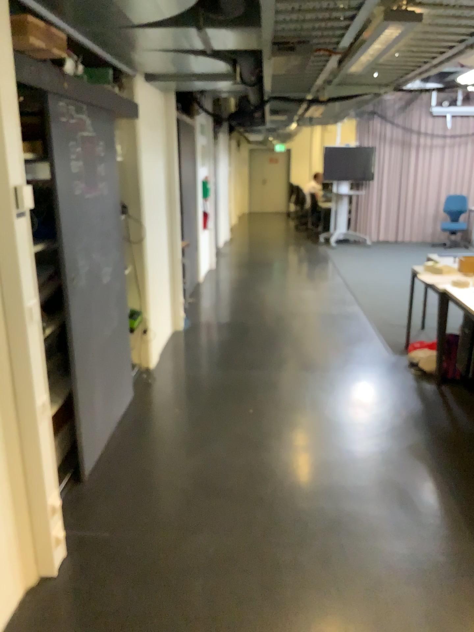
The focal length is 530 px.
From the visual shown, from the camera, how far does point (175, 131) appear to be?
4746 mm

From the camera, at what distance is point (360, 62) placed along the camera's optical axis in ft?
8.74

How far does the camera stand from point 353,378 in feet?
13.4

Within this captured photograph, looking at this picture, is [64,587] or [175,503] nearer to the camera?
[64,587]

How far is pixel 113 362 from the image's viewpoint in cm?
326

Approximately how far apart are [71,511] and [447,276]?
9.60 ft

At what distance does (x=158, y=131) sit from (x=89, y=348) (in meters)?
2.06

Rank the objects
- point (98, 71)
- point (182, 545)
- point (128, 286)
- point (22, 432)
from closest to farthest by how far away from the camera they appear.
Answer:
point (22, 432) < point (182, 545) < point (98, 71) < point (128, 286)

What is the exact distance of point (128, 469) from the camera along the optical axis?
2865 mm

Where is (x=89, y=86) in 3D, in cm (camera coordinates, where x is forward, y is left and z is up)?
(267, 74, 112)

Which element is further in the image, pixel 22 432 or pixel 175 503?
pixel 175 503

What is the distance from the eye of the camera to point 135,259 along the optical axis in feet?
13.3

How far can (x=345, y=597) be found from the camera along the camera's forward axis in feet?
6.61

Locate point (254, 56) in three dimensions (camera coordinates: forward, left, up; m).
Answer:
(2.97, -0.10, 1.42)

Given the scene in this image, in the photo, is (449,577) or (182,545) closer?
(449,577)

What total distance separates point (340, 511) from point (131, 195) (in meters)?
2.60

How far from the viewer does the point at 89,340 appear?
2863mm

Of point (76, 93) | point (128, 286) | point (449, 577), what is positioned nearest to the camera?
point (449, 577)

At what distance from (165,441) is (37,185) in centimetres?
162

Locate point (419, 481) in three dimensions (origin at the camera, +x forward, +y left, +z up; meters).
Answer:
(2.74, -0.95, -0.89)

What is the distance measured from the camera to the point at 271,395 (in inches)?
150

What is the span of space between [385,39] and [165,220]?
2539mm

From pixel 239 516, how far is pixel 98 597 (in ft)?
2.38
